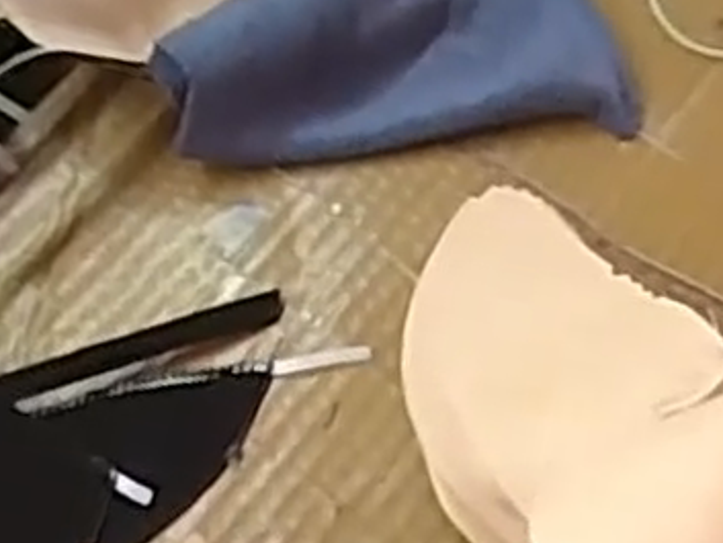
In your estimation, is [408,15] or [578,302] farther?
[408,15]

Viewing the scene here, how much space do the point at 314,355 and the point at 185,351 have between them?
0.038 meters

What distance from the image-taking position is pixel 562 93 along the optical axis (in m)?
0.450

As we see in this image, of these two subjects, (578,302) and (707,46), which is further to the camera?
(707,46)

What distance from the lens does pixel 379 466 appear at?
1.341 ft

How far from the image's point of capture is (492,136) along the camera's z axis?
1.497 feet

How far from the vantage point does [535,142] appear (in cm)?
45.4

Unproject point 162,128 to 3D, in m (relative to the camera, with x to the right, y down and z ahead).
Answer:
(-0.065, -0.047, 0.470)

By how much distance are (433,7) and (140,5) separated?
10.0cm

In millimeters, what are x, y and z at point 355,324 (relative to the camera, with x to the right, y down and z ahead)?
(-2, 16, 431)

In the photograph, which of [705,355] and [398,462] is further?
[398,462]

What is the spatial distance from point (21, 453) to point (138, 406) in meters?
0.035

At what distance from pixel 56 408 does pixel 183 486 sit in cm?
4.3

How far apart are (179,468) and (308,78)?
0.415 ft

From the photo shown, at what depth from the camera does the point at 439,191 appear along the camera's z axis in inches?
17.67

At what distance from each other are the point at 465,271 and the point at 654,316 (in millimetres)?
64

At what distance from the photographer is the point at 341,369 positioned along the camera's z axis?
16.67 inches

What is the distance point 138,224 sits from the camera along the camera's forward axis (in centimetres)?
45.8

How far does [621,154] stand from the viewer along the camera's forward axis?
45.0cm

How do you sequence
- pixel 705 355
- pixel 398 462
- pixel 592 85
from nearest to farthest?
pixel 705 355 → pixel 398 462 → pixel 592 85

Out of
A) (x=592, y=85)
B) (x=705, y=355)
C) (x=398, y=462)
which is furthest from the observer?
(x=592, y=85)

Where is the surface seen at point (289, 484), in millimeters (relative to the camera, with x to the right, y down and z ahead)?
(-20, 61, 409)

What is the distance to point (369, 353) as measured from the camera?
42.5 centimetres
